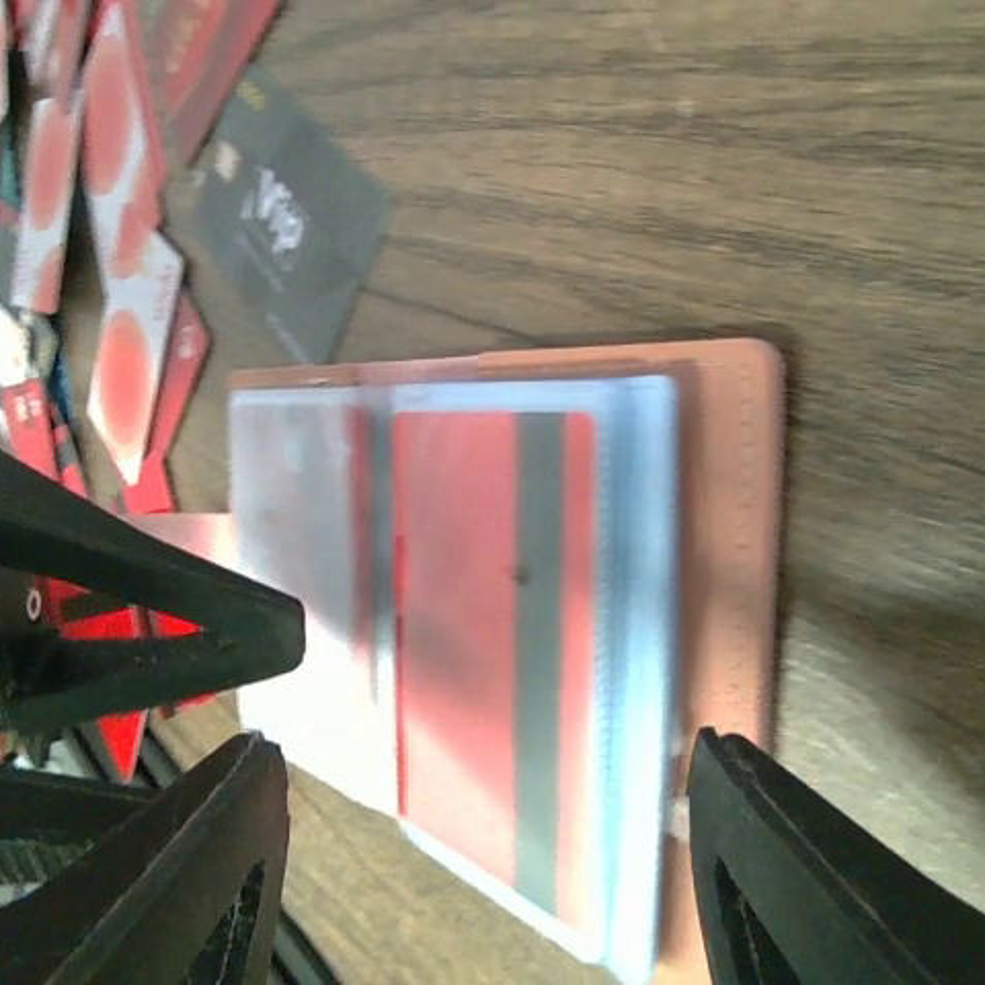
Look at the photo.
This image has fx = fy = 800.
**Would packing the red card located at [202, 42] away shrink the tally of items left of the gripper in the camera's view?**
yes

**To centre the red card located at [202, 42] by trimming the frame, which side should I trim, right or left?**
right

**If the photo were rotated 360 degrees, which side would the black card located at [288, 224] end up on, left or right?**
left

